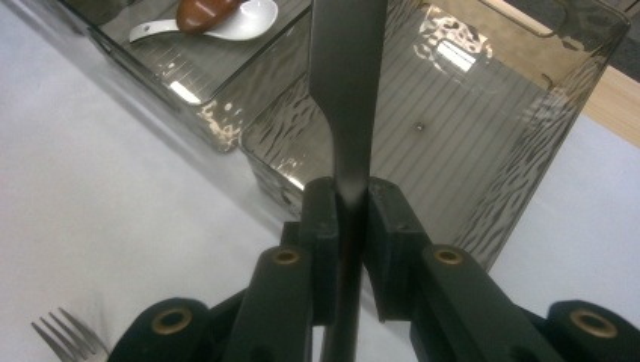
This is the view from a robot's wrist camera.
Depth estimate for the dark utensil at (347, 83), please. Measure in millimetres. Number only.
80
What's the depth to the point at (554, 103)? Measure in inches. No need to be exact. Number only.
10
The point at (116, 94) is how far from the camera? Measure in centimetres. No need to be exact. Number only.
28
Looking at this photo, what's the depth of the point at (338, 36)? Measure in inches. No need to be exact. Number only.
3
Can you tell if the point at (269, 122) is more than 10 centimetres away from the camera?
yes
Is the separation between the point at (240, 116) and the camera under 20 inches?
yes
